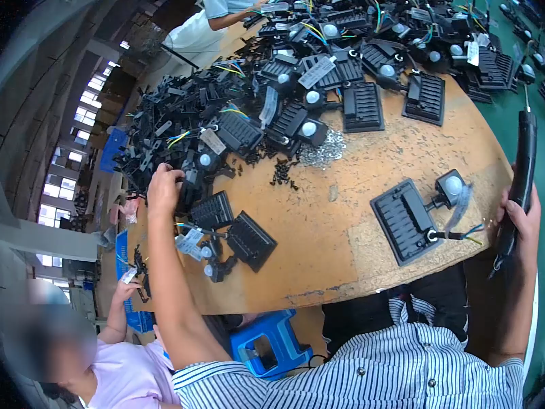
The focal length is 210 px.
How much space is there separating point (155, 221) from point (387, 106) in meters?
0.45

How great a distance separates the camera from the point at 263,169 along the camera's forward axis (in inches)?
16.64

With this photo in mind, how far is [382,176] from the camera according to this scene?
0.29 m

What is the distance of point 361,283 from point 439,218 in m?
0.15

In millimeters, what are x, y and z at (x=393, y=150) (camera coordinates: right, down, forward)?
(192, -88, 286)

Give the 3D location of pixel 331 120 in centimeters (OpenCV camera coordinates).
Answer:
(10.9, -15.7, 35.7)

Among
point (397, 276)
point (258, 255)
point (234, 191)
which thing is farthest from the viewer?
point (234, 191)

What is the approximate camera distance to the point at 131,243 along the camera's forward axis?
78.5 centimetres

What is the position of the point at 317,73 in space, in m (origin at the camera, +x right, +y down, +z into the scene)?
(0.075, -0.226, 0.302)

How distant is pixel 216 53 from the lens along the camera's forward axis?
2177 mm

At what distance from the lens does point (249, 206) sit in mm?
426

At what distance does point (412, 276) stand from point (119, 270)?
156.8 cm

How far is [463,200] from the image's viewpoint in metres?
0.16

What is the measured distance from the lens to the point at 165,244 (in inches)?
12.02

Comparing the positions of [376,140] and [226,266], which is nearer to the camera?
[376,140]

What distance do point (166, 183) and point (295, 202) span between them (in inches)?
9.55

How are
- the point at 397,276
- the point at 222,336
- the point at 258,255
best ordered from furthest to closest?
the point at 222,336 → the point at 258,255 → the point at 397,276

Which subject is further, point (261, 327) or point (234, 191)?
point (261, 327)

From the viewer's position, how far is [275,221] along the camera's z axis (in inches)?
15.14

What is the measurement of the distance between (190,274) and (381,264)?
444 millimetres

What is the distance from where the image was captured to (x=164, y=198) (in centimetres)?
34.2

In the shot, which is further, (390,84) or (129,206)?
(129,206)

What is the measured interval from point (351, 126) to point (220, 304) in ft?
1.45
